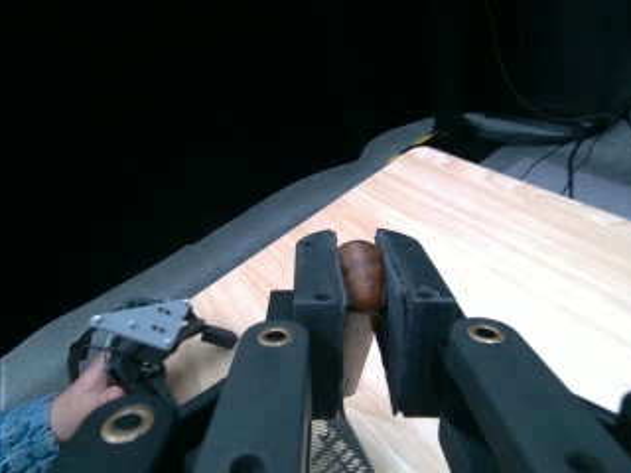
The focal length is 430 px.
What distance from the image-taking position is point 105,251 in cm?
142.7

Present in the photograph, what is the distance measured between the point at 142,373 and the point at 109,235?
44.43 inches

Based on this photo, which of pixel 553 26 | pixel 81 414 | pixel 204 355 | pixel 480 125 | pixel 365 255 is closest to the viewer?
pixel 365 255

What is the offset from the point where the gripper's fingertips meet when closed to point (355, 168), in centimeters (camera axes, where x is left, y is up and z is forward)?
(-15.0, 27.6, 158.6)

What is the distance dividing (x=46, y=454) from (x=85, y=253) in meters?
1.094

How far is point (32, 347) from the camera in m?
1.496

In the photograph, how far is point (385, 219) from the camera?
0.590 meters

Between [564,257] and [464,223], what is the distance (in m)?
0.122

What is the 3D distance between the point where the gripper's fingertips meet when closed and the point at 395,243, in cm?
1.6

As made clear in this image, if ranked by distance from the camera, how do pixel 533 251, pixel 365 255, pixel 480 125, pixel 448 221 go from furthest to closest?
pixel 480 125 > pixel 448 221 > pixel 533 251 > pixel 365 255

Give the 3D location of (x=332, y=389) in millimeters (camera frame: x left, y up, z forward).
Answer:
(-3, -28, 79)

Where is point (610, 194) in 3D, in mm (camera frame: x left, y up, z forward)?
(-950, 137, 1365)

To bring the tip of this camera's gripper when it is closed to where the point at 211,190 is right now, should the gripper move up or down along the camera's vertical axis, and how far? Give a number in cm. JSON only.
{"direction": "up", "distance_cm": 17.1}

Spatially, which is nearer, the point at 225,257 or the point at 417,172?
the point at 417,172

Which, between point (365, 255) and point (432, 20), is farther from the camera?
point (432, 20)

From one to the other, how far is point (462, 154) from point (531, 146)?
0.257 metres

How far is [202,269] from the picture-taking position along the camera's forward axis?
147.9cm

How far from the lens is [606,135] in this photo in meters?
1.577

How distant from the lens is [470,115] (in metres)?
1.757

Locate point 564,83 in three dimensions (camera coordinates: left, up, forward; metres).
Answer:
(-0.873, 0.535, 1.483)

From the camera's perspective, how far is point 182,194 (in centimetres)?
147.3

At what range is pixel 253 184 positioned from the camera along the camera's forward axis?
1.602m

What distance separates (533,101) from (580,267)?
4.521ft

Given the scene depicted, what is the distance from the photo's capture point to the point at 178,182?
1.445 meters

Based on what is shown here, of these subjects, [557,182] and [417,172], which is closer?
[417,172]

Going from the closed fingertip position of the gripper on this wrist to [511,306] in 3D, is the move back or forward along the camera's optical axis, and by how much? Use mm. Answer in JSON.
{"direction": "forward", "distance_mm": 321}

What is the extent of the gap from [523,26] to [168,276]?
1.476 metres
